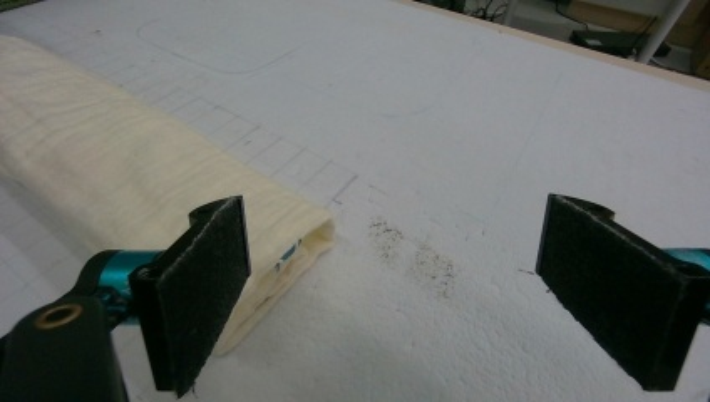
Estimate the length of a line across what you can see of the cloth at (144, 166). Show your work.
Physical span: about 7.9 cm
Opposite edges: (82, 242), (180, 123)
Apparent span = sqrt((180 - 82)^2 + (242 - 123)^2) = 154 px
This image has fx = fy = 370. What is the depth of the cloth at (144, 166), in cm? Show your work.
Depth = focal length * physical span / apparent span = 370 * 7.9 / 154 = 19.0 cm
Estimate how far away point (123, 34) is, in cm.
32.5
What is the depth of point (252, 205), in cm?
17.1
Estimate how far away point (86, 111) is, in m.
0.207
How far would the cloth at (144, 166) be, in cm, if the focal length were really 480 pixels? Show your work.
Depth = focal length * physical span / apparent span = 480 * 7.9 / 154 = 24.6 cm
